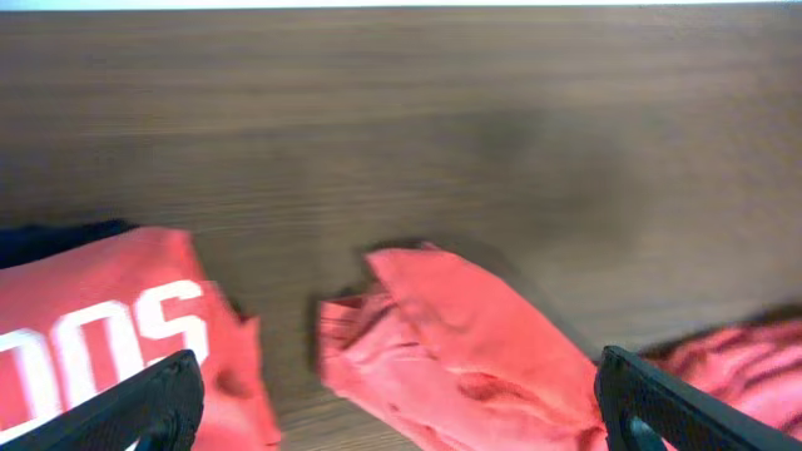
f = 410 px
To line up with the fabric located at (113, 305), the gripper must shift left.
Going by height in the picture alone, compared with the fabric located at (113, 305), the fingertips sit lower.
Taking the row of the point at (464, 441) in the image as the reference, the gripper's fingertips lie above it.
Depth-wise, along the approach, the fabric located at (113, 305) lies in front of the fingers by 9.9 centimeters.
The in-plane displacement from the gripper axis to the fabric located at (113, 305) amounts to 15.0 centimeters left and 5.7 centimeters down.
